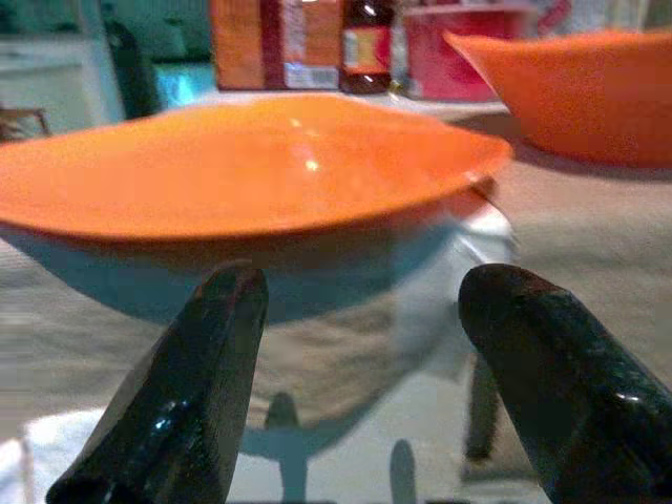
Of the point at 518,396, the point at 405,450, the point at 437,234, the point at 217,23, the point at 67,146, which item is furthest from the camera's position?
the point at 217,23

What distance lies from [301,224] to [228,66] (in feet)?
1.609

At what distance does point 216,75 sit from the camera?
54.5cm

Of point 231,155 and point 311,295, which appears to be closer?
point 311,295

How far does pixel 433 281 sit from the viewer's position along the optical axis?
169 millimetres

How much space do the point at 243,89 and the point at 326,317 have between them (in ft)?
1.514

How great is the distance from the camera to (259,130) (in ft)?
0.922

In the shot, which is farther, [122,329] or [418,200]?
[122,329]

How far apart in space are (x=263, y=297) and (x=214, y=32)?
20.46 inches

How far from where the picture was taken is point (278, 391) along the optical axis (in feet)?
0.604

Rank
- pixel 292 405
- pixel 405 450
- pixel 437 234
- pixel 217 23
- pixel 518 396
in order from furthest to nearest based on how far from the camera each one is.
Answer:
pixel 217 23
pixel 405 450
pixel 292 405
pixel 437 234
pixel 518 396

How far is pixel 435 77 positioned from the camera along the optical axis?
42.7cm

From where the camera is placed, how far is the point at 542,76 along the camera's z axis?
0.602ft

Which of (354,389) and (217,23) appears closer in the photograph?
(354,389)

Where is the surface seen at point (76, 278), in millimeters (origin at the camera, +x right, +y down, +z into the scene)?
(-98, 11, 159)

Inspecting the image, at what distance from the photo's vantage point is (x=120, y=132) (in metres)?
0.251

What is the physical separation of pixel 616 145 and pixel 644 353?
9.6cm

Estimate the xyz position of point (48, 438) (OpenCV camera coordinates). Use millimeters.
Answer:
(-133, 87, 196)

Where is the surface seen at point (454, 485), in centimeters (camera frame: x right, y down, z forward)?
(7.4, 15.0, 26.9)

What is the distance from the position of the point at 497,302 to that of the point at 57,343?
0.175 metres

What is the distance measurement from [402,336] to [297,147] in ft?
0.421

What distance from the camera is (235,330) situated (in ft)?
0.241

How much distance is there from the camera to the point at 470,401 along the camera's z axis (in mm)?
234
